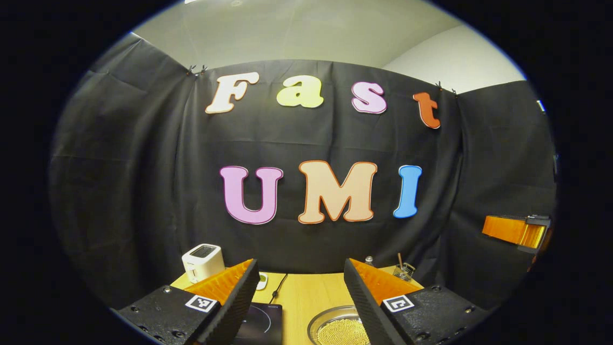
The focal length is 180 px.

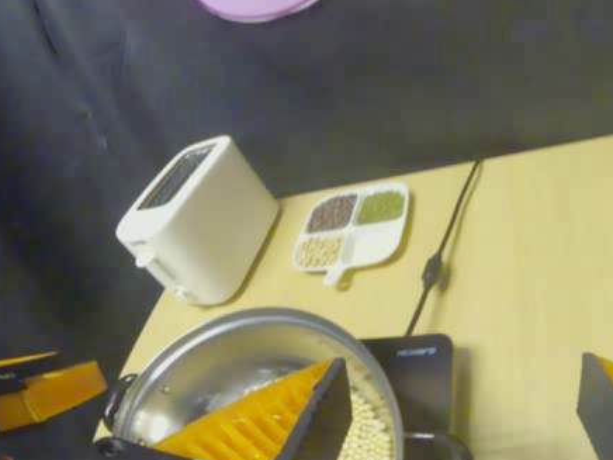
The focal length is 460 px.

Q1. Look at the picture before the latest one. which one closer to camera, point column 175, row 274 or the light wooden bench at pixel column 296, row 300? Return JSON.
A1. {"estimate": "light wooden bench at pixel column 296, row 300"}

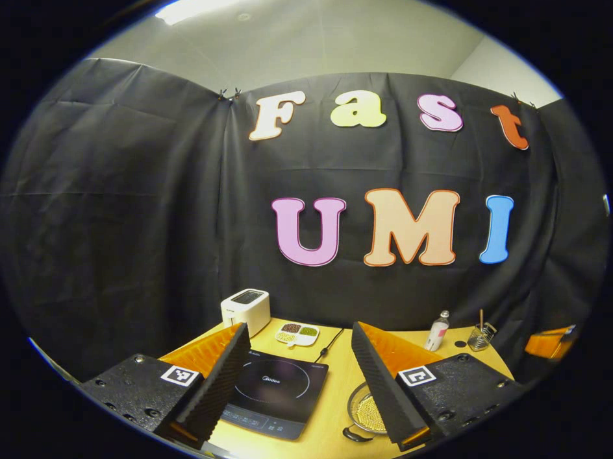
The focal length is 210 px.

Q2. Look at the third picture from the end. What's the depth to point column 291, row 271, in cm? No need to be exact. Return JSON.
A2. {"estimate_cm": 73}

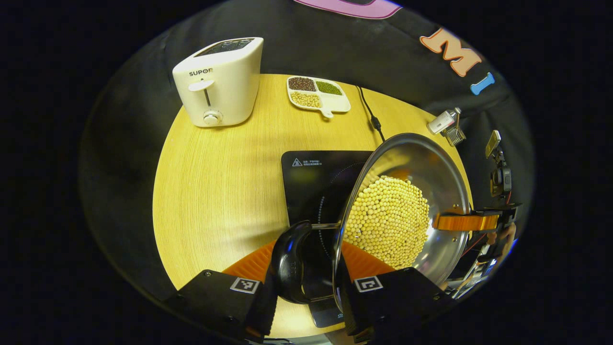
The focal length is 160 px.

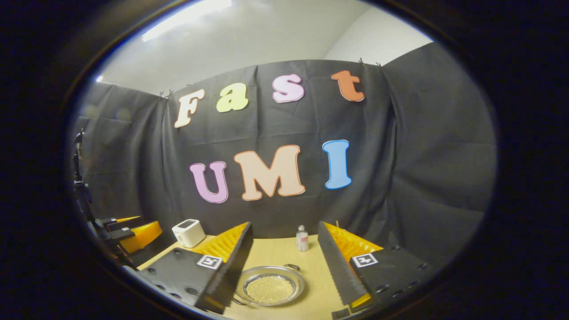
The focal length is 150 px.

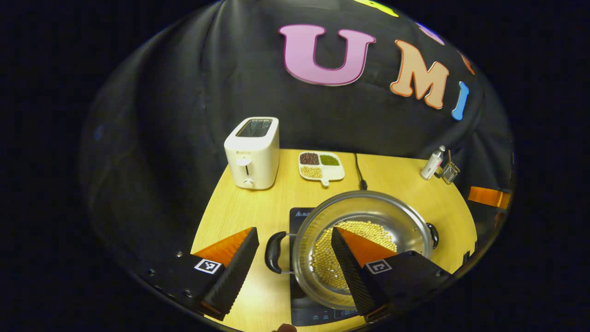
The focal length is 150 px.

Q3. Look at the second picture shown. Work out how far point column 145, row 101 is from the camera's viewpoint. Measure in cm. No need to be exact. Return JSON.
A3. {"estimate_cm": 64}

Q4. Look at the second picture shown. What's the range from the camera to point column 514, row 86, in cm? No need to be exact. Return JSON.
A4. {"estimate_cm": 48}

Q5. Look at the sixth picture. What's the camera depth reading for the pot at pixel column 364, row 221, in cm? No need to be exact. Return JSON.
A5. {"estimate_cm": 25}

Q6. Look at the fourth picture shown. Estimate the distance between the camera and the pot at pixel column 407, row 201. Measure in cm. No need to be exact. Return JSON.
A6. {"estimate_cm": 19}

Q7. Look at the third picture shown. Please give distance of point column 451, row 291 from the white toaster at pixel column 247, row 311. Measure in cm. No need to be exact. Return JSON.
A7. {"estimate_cm": 77}

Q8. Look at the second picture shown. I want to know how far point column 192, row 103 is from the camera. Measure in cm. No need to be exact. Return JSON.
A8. {"estimate_cm": 63}

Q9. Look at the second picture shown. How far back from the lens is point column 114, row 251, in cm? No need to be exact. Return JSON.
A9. {"estimate_cm": 92}

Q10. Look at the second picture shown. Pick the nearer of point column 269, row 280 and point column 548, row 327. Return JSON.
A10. {"estimate": "point column 548, row 327"}

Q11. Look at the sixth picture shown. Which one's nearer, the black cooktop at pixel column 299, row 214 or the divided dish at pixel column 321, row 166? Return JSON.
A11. {"estimate": "black cooktop"}

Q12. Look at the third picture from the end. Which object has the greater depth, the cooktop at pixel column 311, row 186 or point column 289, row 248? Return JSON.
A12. {"estimate": "cooktop at pixel column 311, row 186"}

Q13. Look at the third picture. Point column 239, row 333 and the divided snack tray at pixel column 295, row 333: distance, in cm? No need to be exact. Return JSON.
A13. {"estimate_cm": 69}

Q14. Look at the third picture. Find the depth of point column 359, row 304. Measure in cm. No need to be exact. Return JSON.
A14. {"estimate_cm": 75}

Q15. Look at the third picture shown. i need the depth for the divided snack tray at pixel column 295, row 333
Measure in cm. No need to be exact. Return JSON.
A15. {"estimate_cm": 70}

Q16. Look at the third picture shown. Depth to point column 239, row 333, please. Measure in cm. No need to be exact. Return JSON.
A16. {"estimate_cm": 12}

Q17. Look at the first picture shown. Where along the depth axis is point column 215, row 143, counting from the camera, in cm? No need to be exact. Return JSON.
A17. {"estimate_cm": 77}

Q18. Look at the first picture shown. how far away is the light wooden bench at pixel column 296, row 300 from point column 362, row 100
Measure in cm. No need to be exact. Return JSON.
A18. {"estimate_cm": 105}

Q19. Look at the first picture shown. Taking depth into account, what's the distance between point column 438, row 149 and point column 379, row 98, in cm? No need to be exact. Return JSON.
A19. {"estimate_cm": 45}

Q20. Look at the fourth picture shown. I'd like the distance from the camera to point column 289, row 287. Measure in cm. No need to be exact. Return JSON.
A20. {"estimate_cm": 7}

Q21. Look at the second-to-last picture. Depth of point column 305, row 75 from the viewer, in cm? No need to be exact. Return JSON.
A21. {"estimate_cm": 70}

